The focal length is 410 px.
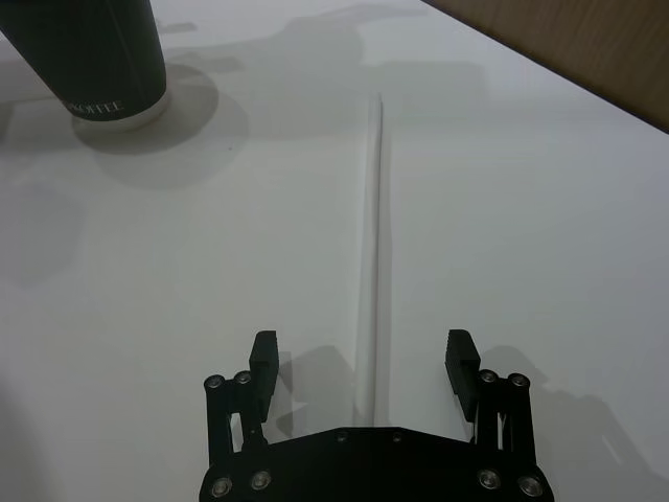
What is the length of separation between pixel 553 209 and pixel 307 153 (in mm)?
147

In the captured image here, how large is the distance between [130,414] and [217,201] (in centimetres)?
11.6

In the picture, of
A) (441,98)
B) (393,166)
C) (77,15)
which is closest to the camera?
(77,15)

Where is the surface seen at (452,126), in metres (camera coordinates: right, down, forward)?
(0.076, -0.082, 0.268)

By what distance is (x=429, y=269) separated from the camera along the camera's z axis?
211 mm

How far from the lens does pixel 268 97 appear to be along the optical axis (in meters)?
0.280

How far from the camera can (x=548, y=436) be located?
16.9 cm

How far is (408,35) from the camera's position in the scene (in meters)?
0.325

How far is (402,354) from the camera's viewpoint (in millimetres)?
187

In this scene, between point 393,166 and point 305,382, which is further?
point 393,166

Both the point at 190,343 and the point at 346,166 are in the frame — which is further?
the point at 346,166

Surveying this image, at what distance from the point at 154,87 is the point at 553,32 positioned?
0.901 ft

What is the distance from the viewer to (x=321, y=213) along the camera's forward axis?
0.228 m

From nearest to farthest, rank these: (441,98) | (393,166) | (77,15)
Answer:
(77,15) → (393,166) → (441,98)

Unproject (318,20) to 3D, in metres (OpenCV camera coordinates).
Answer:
(-0.015, -0.190, 0.335)

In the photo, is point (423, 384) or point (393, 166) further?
point (393, 166)

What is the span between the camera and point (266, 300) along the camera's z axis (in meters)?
0.200

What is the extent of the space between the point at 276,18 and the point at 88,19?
176 mm

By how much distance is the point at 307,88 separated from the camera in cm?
28.7

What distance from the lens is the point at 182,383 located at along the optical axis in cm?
17.8

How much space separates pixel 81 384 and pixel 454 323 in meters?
0.170

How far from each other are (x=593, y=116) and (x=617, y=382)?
182mm

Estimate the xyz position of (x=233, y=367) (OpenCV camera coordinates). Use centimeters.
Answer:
(-4.6, 5.2, 18.2)
